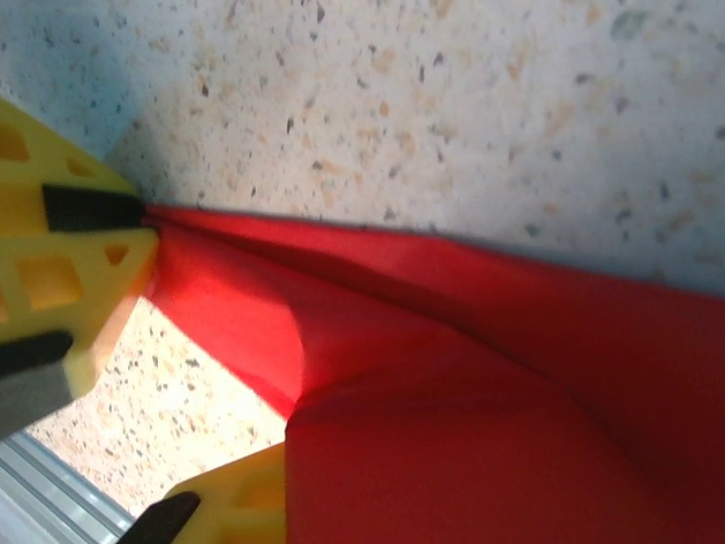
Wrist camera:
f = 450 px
distance from camera to the surface at (182, 413): 13.6cm.
distance from camera to the surface at (68, 436): 19.3cm.
distance from camera to the surface at (158, 378): 13.7cm.
distance from camera to the surface at (212, 161): 9.6cm.
